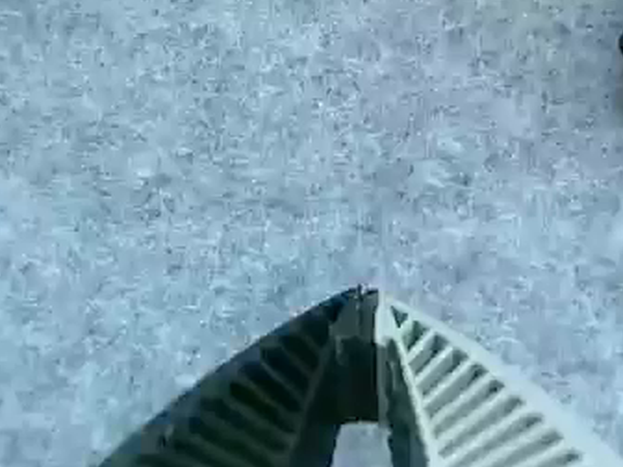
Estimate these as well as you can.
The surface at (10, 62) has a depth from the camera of 150mm.
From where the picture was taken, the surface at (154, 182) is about 144mm away.
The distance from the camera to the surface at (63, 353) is 144mm.
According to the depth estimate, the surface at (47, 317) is 145mm from the camera.
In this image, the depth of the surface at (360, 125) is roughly 139mm.
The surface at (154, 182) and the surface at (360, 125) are 36mm apart.
